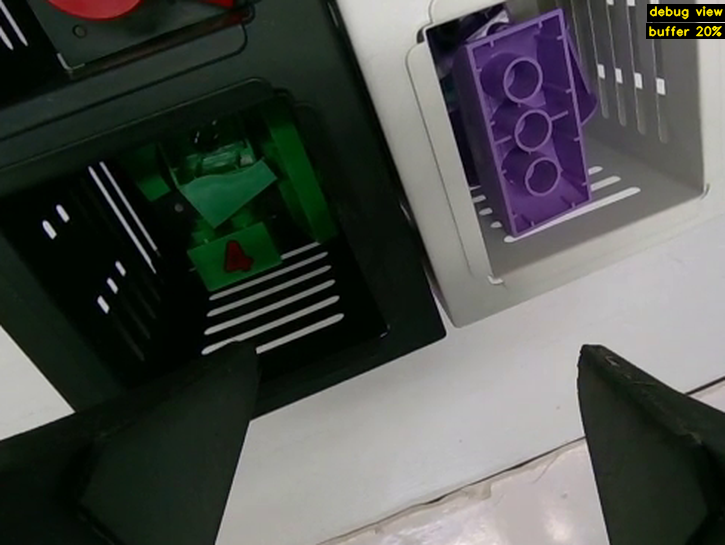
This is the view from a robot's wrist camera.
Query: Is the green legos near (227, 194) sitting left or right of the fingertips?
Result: Left, no doubt.
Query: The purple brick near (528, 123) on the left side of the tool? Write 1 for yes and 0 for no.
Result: 0
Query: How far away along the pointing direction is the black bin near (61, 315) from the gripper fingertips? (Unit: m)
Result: Estimated 0.007 meters.
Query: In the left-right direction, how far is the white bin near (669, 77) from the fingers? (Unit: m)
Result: Estimate: 0.076 meters to the right.
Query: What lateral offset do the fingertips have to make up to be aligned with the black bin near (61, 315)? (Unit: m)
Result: 0.091 meters to the left to line up with the black bin near (61, 315).
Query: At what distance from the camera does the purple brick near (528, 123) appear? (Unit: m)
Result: Its depth is about 0.187 meters.
